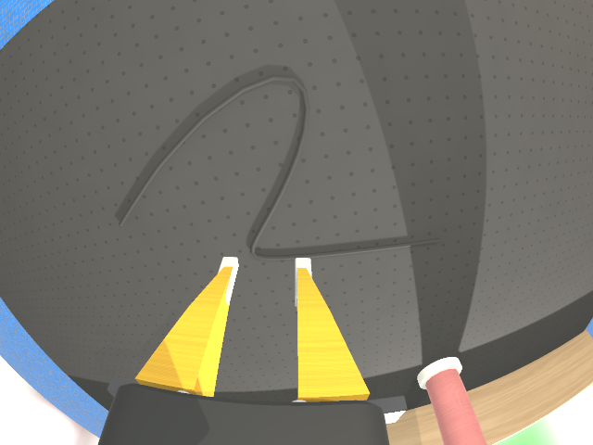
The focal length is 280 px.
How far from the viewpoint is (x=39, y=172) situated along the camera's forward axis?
23.3cm

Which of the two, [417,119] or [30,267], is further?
[30,267]

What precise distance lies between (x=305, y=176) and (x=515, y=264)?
0.338m

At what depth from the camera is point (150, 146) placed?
0.232 meters

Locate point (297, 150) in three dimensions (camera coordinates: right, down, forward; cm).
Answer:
(0.1, -6.2, 23.6)

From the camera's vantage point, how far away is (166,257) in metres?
0.292

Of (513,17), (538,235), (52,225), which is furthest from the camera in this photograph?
(538,235)

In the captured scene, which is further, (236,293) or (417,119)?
(236,293)

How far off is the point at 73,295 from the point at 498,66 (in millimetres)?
629

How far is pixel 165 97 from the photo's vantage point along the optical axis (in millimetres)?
212

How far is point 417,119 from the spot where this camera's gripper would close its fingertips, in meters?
0.188

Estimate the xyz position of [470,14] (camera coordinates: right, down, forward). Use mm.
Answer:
(164, -196, 173)

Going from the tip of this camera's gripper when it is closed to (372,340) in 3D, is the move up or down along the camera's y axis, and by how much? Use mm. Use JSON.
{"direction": "down", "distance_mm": 151}

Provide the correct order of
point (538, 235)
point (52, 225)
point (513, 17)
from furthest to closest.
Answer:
point (538, 235) > point (52, 225) > point (513, 17)

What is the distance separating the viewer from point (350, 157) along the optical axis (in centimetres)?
24.4

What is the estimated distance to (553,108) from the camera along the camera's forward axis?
0.210 metres

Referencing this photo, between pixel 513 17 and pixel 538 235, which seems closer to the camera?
pixel 513 17

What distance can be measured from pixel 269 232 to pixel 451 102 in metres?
0.222

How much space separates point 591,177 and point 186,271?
0.599 meters

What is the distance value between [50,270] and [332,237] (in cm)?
42.0

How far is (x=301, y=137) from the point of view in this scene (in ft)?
0.756

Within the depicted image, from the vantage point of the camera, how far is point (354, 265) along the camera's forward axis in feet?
0.992

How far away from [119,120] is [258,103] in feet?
0.454

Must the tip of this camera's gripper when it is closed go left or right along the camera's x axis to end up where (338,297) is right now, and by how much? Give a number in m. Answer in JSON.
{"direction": "right", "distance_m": 0.068}

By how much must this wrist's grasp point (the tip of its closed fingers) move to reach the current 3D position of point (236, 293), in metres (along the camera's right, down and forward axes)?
(-0.055, 0.063, 0.167)

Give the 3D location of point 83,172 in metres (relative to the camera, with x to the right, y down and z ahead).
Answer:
(-0.233, -0.054, 0.239)

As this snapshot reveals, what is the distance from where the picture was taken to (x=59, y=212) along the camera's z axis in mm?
260
